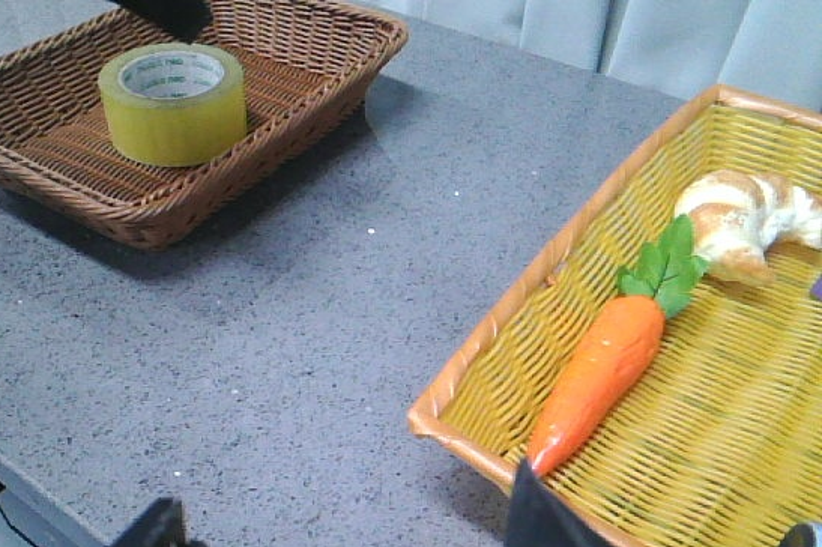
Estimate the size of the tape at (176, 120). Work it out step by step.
Actual size ≈ 10.7 cm
Opposite edges: (103, 110), (244, 99)
Size in pixels = sqrt((244 - 103)^2 + (110 - 99)^2) = 141 px
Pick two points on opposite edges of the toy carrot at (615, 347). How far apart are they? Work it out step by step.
Actual size ≈ 3.7 cm
Opposite edges: (587, 330), (646, 366)
Size in pixels = sqrt((646 - 587)^2 + (366 - 330)^2) = 69 px
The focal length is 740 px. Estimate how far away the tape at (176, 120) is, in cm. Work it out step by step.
Distance from the camera = focal length * actual size / size in pixels = 740 * 10.7 / 141 = 56.2 cm
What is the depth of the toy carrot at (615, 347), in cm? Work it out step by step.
Distance from the camera = focal length * actual size / size in pixels = 740 * 3.7 / 69 = 39.7 cm
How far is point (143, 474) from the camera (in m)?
0.396
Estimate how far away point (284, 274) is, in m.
0.513
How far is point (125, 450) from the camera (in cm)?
40.7
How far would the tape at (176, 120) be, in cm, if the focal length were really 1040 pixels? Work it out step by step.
Distance from the camera = focal length * actual size / size in pixels = 1040 * 10.7 / 141 = 78.9 cm
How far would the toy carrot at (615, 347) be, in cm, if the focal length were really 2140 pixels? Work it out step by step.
Distance from the camera = focal length * actual size / size in pixels = 2140 * 3.7 / 69 = 114.8 cm
